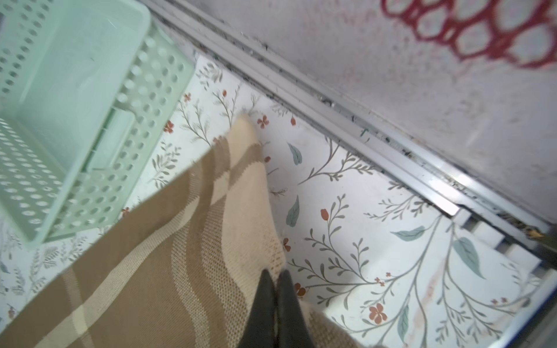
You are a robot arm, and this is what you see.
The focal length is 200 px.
Seen from the camera, which is farther off, the basket seen at (149, 120) or the spot at (44, 256)?
The spot at (44, 256).
Which is closer: the spot at (479, 243), the spot at (453, 94)?
The spot at (453, 94).
What's the camera's distance to the spot at (63, 65)?
327 mm.
what's the real distance the basket seen at (149, 120) to the spot at (416, 142)
320 mm.
Give me the difference in range between the spot at (416, 142) and the spot at (388, 236), the first being farther.
43 mm.
